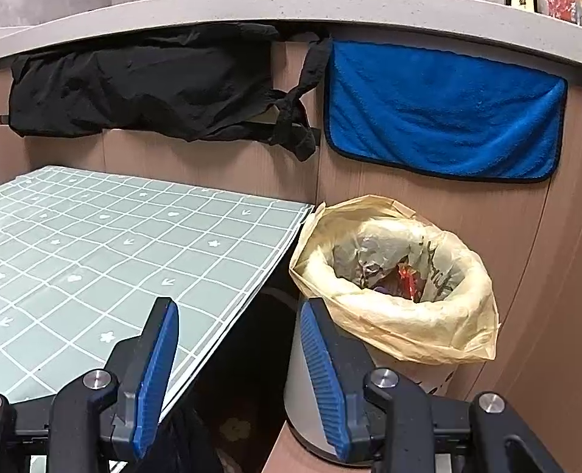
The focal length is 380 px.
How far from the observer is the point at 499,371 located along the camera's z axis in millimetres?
608

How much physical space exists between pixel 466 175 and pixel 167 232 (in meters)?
0.425

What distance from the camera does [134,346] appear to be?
9.1 centimetres

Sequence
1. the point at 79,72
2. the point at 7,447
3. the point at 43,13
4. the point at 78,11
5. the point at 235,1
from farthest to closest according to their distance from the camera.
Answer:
1. the point at 78,11
2. the point at 43,13
3. the point at 79,72
4. the point at 235,1
5. the point at 7,447

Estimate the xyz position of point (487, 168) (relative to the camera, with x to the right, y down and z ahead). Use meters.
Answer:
(0.282, -0.090, 0.476)

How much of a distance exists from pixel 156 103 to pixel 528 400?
2.984 feet

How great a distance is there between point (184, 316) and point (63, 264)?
7.08 inches

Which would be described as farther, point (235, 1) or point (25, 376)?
point (235, 1)

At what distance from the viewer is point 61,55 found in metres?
0.609

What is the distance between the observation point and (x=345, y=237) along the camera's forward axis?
0.515m

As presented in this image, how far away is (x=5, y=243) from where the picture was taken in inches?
16.09

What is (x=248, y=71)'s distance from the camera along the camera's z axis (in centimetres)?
52.2

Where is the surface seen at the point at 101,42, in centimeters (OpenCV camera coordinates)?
(-35.4, -37.0, 58.1)

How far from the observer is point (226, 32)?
0.492m

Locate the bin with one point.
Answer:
(308, 394)

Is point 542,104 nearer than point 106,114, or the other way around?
point 542,104

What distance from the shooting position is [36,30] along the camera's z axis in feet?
1.922

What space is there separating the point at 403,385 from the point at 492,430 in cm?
2.5
